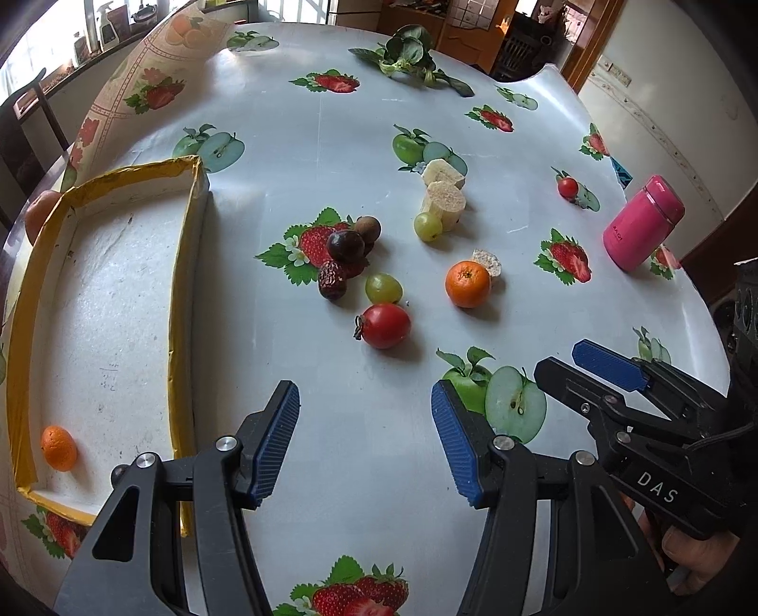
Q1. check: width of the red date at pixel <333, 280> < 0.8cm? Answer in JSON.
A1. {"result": false}

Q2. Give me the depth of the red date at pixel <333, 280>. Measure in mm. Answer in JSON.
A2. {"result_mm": 198}

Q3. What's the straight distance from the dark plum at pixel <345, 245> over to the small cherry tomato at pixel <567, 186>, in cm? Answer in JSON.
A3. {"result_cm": 33.1}

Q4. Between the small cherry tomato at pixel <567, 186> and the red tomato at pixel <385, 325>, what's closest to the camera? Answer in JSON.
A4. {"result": "red tomato"}

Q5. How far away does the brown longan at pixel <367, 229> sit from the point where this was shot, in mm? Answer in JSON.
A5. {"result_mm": 222}

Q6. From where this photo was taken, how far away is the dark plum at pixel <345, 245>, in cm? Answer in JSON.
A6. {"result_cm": 20.9}

